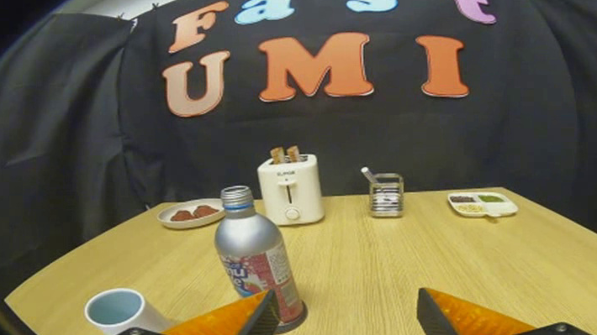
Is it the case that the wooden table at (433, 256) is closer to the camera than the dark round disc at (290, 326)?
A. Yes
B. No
B
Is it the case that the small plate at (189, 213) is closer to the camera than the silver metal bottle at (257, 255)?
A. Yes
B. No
B
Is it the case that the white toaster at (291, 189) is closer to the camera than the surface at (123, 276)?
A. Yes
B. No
B
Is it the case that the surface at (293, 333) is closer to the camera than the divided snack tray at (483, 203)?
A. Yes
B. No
A
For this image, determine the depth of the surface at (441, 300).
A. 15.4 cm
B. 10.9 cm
B
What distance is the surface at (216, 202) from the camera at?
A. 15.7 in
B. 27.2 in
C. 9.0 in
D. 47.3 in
B
